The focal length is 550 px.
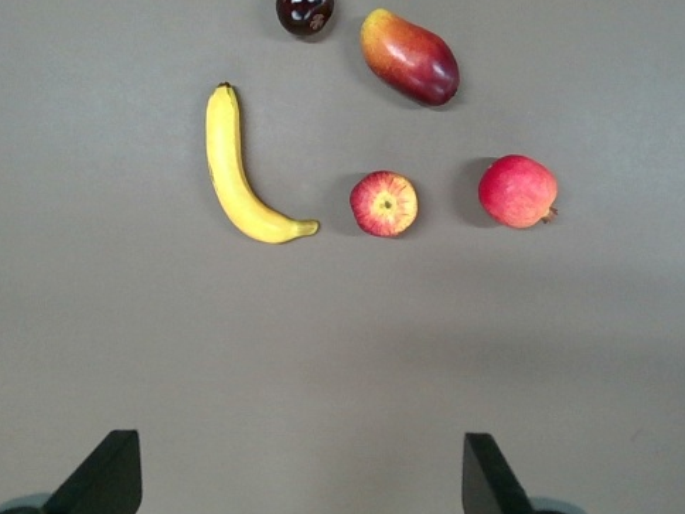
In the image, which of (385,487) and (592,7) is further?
(385,487)

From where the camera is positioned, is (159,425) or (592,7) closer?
(592,7)

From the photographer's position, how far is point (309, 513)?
0.69 meters

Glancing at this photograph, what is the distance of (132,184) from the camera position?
63.6 cm

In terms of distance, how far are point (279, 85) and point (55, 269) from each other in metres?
0.35

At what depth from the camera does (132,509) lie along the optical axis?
0.485 feet

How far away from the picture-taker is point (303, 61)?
61.3cm

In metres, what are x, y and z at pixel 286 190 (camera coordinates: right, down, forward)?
(-0.065, -0.077, 0.633)

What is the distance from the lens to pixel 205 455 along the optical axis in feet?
2.24

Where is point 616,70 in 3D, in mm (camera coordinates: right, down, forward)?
(304, -208, 608)

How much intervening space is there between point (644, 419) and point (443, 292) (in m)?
0.29

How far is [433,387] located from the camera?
2.174 ft

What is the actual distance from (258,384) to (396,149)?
325 millimetres

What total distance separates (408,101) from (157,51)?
11.37 inches

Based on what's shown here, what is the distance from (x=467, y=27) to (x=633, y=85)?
196 millimetres

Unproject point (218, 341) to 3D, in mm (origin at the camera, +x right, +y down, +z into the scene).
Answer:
(-150, 102, 661)

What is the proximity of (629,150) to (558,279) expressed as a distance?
0.17 m

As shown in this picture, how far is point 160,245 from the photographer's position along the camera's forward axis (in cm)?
64.5

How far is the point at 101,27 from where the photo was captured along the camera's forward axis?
2.006ft

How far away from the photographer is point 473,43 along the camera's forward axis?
60.7cm
